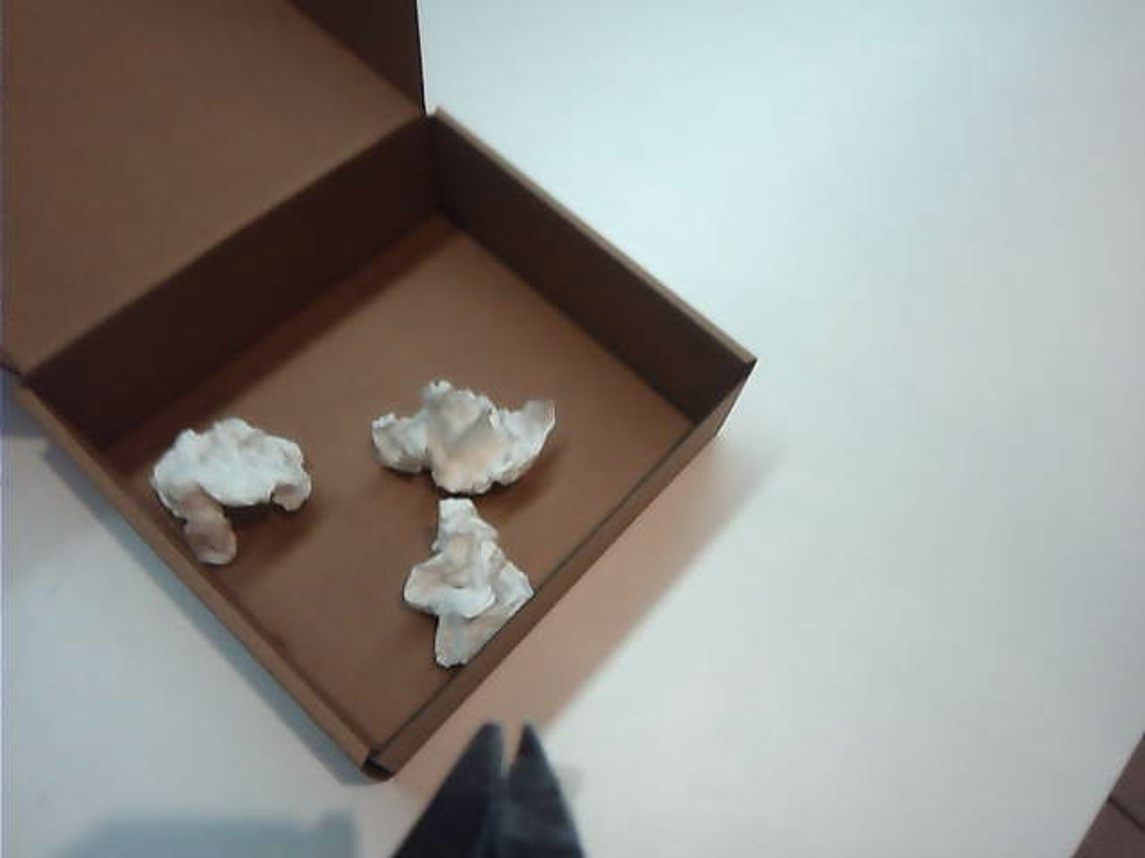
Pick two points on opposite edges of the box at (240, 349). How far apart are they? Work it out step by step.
True span ≈ 20.4 cm
Edges: (98, 485), (467, 133)
Apparent span = √((467 - 98)² + (485 - 133)²) = 510 px
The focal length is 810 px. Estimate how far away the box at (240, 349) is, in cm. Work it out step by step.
Distance from the camera = focal length × true span / apparent span = 810 × 20.4 / 510 = 32.4 cm
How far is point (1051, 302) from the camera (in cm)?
43.0
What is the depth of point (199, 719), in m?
0.30
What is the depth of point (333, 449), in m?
0.35
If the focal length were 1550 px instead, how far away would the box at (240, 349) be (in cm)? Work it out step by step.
Distance from the camera = focal length × true span / apparent span = 1550 × 20.4 / 510 = 62.0 cm
